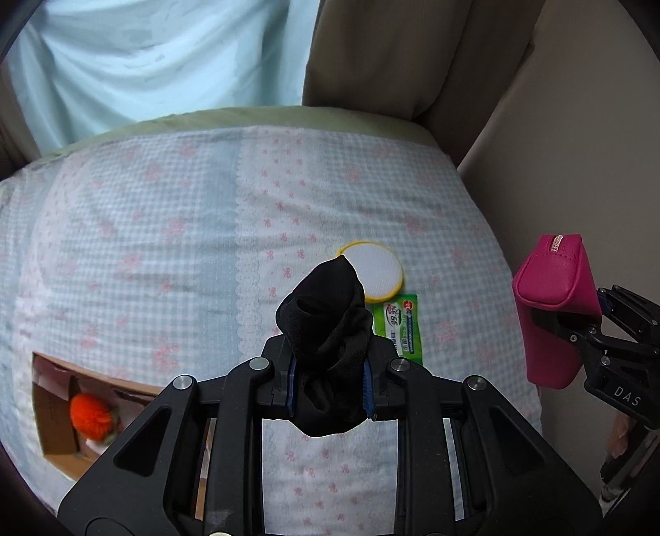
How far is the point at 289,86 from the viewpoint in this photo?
733 millimetres

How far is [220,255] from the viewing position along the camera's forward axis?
1.259ft

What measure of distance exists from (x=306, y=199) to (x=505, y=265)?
17.66 inches

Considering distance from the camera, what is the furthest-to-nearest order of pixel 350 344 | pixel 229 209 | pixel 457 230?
pixel 457 230, pixel 229 209, pixel 350 344

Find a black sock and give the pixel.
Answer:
[328, 329]

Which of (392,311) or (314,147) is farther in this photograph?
(314,147)

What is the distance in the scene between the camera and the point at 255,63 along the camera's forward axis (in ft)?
2.126

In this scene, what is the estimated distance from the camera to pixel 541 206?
49.4cm

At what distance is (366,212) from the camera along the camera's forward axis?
1.543 ft

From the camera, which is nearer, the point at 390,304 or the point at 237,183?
the point at 390,304

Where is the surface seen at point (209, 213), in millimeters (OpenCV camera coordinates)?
(-215, -69, 414)

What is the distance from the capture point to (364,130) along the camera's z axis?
59.6 cm

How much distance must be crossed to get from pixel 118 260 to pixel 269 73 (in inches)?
28.98

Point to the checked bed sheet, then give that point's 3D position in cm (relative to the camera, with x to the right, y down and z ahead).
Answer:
(144, 248), at (-32.5, -0.8, 35.9)

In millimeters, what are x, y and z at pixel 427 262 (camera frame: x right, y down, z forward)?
(176, 17, 443)

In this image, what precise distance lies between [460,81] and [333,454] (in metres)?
0.900

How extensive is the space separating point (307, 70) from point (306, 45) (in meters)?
0.152

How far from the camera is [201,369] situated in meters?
0.301

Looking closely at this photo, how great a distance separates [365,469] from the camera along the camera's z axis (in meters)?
0.263

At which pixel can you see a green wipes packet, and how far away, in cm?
(402,325), 36.5 cm
